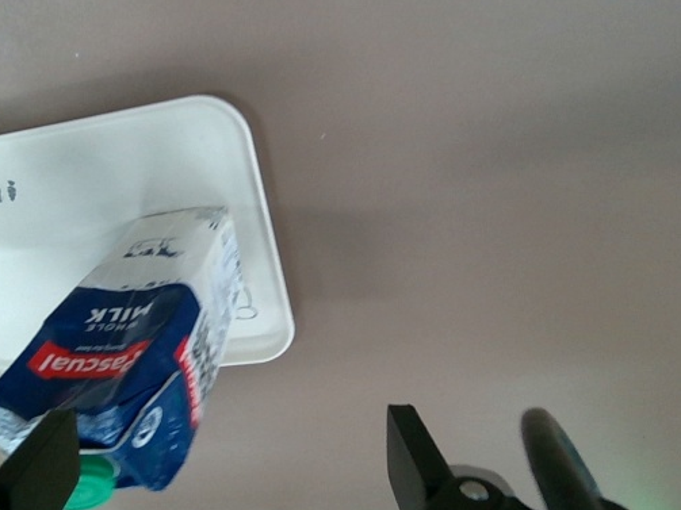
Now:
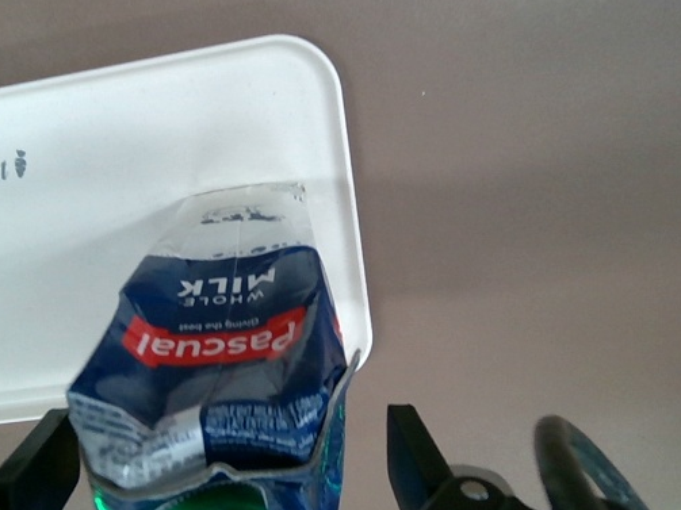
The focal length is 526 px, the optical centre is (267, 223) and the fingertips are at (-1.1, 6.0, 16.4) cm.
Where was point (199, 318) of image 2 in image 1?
[92, 341]
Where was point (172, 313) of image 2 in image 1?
[76, 336]
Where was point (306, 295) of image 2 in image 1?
[156, 330]
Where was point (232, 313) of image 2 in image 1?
[113, 338]
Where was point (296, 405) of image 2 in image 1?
[101, 415]
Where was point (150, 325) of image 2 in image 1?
[58, 346]
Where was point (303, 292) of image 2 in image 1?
[157, 327]
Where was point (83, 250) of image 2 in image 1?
[64, 255]
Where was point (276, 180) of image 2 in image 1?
[208, 204]
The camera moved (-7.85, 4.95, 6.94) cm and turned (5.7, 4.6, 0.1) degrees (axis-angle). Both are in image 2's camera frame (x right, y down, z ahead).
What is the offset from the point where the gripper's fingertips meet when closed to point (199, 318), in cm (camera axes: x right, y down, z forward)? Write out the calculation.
Same point in image 1: (92, 341)
Lens distortion: small
With the camera's turn undone = (92, 341) rotated by (-5.7, -4.6, -0.1) degrees = (38, 402)
Parallax in x = 38 - 199 = -161 px
Pixels from centre = 38 - 267 = -229 px
Depth = (focal length × move right - pixels from centre × move ahead) / parallax = (526 × (-7.85) - (-229) × 6.94) / (-161) = (-4129.1 - (-1589.26)) / (-161) = -2539.84 / (-161) = 15.8 cm
Right of the camera = (x - centre x) × depth / focal length = (199 - 267) × 15.8 / 526 = -2.0 cm
Down from the camera = (y - centre y) × depth / focal length = (318 - 223) × 15.8 / 526 = 2.9 cm
Offset = (right, down, depth) - fingertips = (-2.0, 2.9, 15.8) - (-1.1, 6.0, 16.4) = (-0.9, -3.1, -0.6) cm
Would the fingertips close on that exact spot? no
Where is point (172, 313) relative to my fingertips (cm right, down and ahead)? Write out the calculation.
Same point in image 1: (76, 336)
Lens distortion: small
With the camera's turn undone = (76, 336) rotated by (-5.7, -4.6, -0.1) degrees = (21, 397)
Parallax in x = 21 - 172 = -151 px
Pixels from centre = 21 - 267 = -246 px
Depth = (focal length × move right - pixels from centre × move ahead) / parallax = (526 × (-7.85) - (-246) × 6.94) / (-151) = (-4129.1 - (-1707.24)) / (-151) = -2421.86 / (-151) = 16.0 cm
Right of the camera = (x - centre x) × depth / focal length = (172 - 267) × 16.0 / 526 = -2.9 cm
Down from the camera = (y - centre y) × depth / focal length = (313 - 223) × 16.0 / 526 = 2.7 cm
Offset = (right, down, depth) - fingertips = (-2.9, 2.7, 16.0) - (-1.1, 6.0, 16.4) = (-1.8, -3.3, -0.4) cm
Would the fingertips close on that exact spot? no
